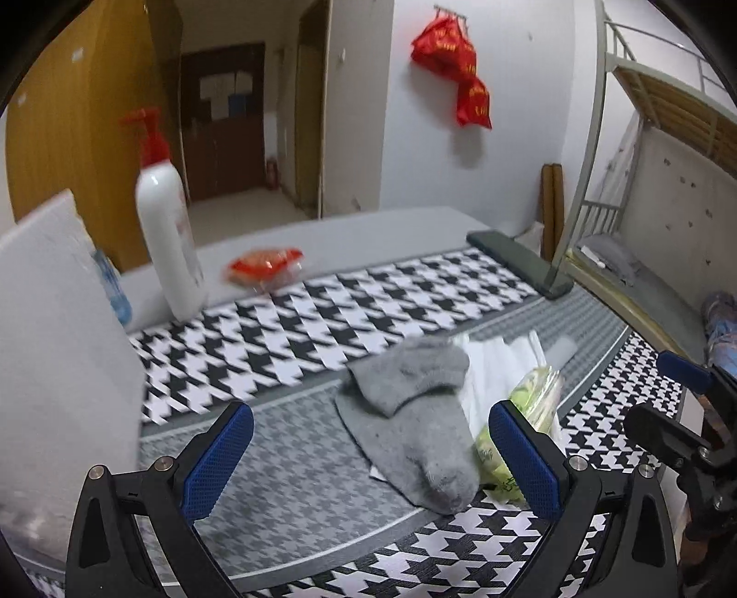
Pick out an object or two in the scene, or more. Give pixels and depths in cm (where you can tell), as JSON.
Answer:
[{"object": "grey sock", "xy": [414, 414], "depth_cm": 16.5}, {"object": "green tissue pack", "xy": [529, 404], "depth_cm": 14.0}, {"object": "folded white cloth", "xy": [496, 362], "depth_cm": 20.0}, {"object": "white foam box", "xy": [55, 345]}, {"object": "dark phone", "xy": [521, 270], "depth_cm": 32.8}, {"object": "white pump bottle", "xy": [165, 230], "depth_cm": 18.3}]

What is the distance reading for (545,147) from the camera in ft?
5.074

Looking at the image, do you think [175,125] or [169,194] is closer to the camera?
[169,194]

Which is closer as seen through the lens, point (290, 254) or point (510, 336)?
point (510, 336)

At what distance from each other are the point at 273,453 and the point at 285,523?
0.150 ft

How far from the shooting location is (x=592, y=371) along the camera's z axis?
205mm

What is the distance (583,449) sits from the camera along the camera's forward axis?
14.3 cm

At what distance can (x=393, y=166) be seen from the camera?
1.218 meters

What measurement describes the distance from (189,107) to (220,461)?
12.556ft

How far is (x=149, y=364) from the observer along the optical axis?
0.622ft

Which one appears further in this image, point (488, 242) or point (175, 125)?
point (175, 125)

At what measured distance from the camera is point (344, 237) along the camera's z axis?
0.385 meters

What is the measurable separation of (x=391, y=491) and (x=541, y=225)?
2207 millimetres

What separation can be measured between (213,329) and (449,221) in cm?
40.3

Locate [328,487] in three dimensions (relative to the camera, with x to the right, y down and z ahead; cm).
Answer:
(-2.3, 10.5, 13.3)

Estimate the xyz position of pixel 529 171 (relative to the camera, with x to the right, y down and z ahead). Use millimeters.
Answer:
(1117, -915, 1612)

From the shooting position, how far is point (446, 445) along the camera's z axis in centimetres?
14.2

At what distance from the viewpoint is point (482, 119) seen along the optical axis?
45.00 inches
